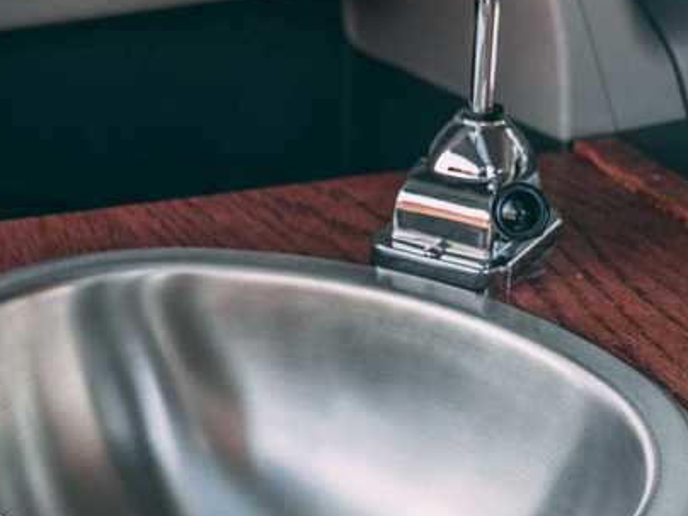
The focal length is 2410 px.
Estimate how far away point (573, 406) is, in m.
0.945
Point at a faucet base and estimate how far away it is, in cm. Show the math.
Pixel: (464, 264)
Edge pixels: (373, 261), (545, 256)
Size in the image = sqrt((545 - 373)^2 + (261 - 256)^2) = 172 px
Physical size: about 7.3 cm
Depth = focal length * physical size / size in the image = 2410 * 7.3 / 172 = 102.3 cm
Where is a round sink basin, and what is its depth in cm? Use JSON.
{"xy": [278, 455], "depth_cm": 101.0}
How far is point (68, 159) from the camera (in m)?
1.209
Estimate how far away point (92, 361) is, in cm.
102.1
